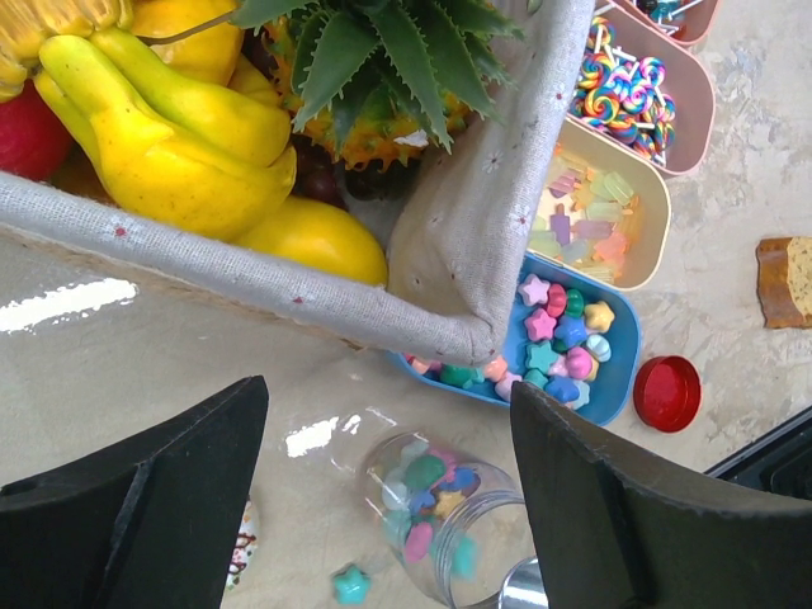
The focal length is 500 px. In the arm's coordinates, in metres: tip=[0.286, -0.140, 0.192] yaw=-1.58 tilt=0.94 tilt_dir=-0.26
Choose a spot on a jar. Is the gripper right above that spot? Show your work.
Jar: at (449, 513)
Spot straight below the gripper: (307, 362)
Offset right in the picture ≈ 0.053 m
Offset up in the picture ≈ -0.066 m
Picture right, in the arm's axes = (cos(yaw), sin(yaw)) = (cos(-1.58), sin(-1.58)) = (-0.009, -1.000)
Picture up, in the arm's axes = (-sin(yaw), cos(yaw)) = (1.000, -0.009)
Move = offset right × picture right + offset up × picture up = 0.053 × (-0.009, -1.000) + (-0.066) × (1.000, -0.009) = (-0.066, -0.052) m
Goal = tip + move = (0.286, -0.140) + (-0.066, -0.052) = (0.220, -0.192) m
Length of the move = √((-0.066)² + (-0.052)²) = 0.084 m
Lined up (within 0.02 m)? 0.084 ≥ 0.02, so no
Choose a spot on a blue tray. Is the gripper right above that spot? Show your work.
Blue tray: at (615, 374)
Spot straight below the gripper: (307, 362)
Offset right in the picture ≈ 0.224 m
Offset up in the picture ≈ -0.011 m
Picture right, in the arm's axes = (cos(yaw), sin(yaw)) = (cos(-1.58), sin(-1.58)) = (-0.009, -1.000)
Picture up, in the arm's axes = (-sin(yaw), cos(yaw)) = (1.000, -0.009)
Move = offset right × picture right + offset up × picture up = 0.224 × (-0.009, -1.000) + (-0.011) × (1.000, -0.009) = (-0.013, -0.224) m
Goal = tip + move = (0.286, -0.140) + (-0.013, -0.224) = (0.273, -0.364) m
Length of the move = √((-0.013)² + (-0.224)²) = 0.224 m
Lined up (within 0.02 m)? 0.224 ≥ 0.02, so no
